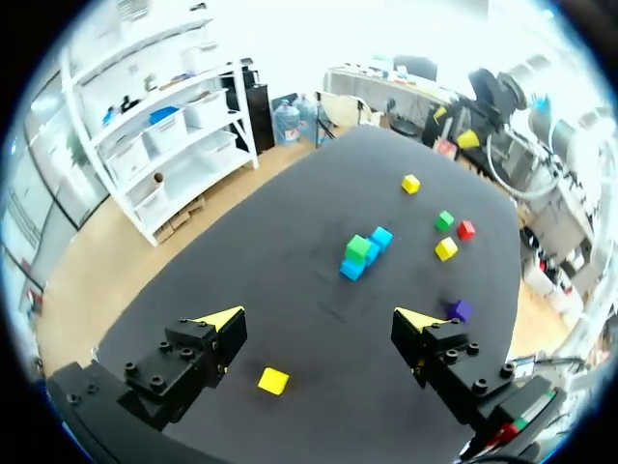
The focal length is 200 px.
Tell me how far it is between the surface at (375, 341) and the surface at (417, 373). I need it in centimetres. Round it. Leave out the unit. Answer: 23
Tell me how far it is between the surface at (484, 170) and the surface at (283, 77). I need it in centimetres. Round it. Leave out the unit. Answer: 225
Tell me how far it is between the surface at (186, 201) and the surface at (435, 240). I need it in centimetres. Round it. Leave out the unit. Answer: 155
